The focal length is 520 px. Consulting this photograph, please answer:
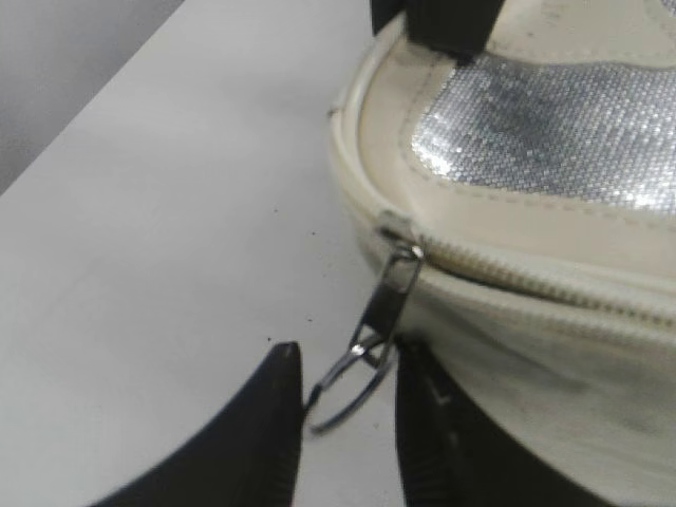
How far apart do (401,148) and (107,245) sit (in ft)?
0.713

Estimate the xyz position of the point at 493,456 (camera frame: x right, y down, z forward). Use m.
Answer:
(0.022, 0.031, 0.074)

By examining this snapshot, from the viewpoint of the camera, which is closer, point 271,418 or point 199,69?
point 271,418

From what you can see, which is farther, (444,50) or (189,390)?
(189,390)

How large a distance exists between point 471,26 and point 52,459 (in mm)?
230

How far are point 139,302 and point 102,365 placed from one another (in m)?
0.033

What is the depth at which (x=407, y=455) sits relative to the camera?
4.12 inches

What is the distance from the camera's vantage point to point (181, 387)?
8.94 inches

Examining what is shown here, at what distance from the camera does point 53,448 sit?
0.729 feet

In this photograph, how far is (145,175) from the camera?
30.0cm

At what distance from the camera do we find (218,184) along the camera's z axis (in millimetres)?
286

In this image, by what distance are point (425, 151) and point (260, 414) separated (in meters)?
0.060

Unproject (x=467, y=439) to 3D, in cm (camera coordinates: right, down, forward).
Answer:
(1.9, 3.1, 7.9)

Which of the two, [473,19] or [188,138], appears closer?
[473,19]

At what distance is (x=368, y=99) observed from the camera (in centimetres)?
11.9

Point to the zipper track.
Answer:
(549, 286)

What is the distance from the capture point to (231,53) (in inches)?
13.54

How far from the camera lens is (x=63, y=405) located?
0.232 meters
